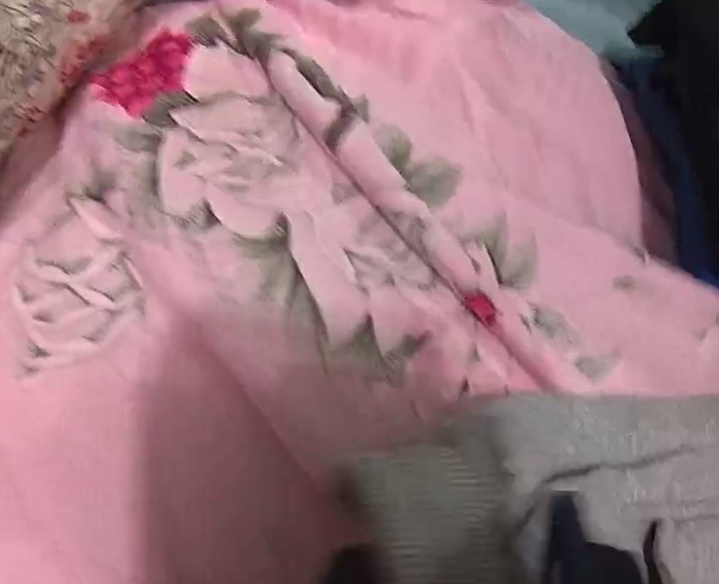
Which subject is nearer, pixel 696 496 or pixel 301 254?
pixel 696 496

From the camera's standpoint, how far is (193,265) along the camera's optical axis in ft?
0.594

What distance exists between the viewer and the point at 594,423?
150mm

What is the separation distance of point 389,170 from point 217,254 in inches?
2.88

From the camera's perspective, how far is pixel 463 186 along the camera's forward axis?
0.219m

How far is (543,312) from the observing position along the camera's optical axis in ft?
0.649

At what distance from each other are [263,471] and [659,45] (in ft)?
1.034

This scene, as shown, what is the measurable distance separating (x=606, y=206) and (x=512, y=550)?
7.06 inches

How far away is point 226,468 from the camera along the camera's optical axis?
14.6 cm

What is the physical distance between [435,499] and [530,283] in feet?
0.346

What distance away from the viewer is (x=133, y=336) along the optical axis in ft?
0.535

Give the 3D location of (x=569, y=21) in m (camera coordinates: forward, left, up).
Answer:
(0.345, -0.144, 0.211)

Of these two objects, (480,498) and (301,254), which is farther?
(301,254)

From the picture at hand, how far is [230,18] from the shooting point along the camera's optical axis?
261 millimetres

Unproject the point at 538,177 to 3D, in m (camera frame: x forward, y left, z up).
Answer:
(0.237, -0.081, 0.056)

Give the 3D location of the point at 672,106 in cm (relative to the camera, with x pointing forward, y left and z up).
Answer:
(23.8, -15.9, 10.7)

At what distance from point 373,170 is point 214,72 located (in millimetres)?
104

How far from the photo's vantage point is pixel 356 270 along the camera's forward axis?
0.194 m

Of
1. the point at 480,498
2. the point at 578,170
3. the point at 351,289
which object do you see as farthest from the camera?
the point at 578,170

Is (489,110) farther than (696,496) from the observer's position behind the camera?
Yes

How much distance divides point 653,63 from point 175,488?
352 mm

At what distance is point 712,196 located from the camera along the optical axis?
0.183 meters

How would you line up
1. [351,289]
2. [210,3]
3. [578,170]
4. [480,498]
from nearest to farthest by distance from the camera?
[480,498]
[351,289]
[578,170]
[210,3]
